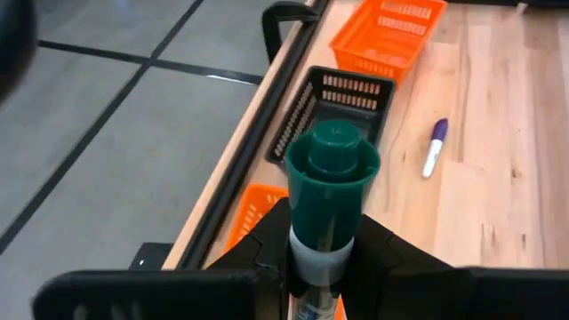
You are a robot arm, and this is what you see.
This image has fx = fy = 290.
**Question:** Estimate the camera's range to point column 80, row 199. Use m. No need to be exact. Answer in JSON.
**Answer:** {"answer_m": 1.4}

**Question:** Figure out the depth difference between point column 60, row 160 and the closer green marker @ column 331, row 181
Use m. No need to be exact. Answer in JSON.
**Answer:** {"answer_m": 1.5}

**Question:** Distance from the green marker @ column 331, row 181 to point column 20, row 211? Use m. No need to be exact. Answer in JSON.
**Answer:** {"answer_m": 1.9}

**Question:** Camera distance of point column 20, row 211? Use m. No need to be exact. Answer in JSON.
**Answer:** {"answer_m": 1.4}

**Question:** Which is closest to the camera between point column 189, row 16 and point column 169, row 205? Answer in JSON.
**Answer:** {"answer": "point column 169, row 205"}

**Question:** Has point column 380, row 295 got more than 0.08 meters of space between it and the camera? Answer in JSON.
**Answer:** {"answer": false}

